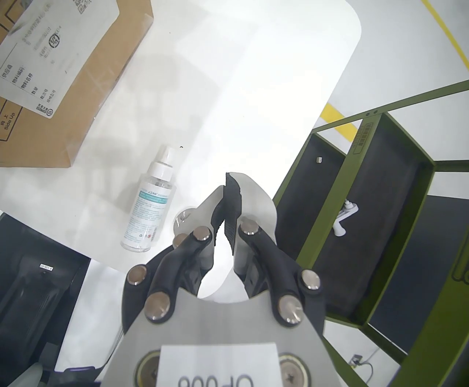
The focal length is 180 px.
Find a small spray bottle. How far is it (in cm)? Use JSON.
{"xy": [150, 205], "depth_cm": 22.1}
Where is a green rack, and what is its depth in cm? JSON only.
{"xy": [352, 161], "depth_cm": 51.3}
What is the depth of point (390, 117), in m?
0.49
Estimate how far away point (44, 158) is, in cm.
17.5
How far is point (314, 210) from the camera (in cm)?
86.3
